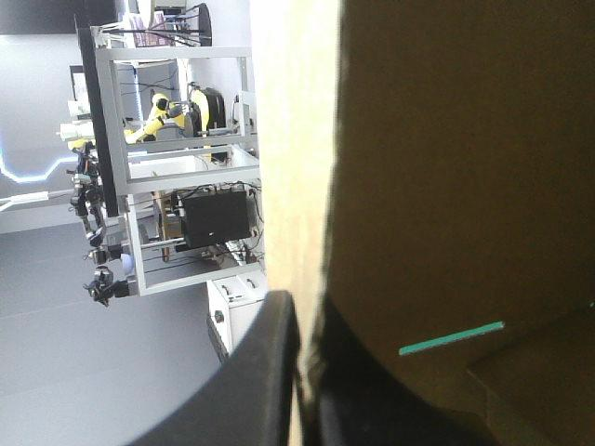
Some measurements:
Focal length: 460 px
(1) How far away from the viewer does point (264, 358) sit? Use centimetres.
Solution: Looks like 8.3 centimetres.
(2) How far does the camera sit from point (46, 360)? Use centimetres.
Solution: Approximately 241.1 centimetres.
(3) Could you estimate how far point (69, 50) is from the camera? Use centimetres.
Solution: Its depth is about 380.5 centimetres.
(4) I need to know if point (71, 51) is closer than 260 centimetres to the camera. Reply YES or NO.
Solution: NO
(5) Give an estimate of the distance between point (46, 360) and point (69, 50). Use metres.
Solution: About 2.547 metres, straight-line.
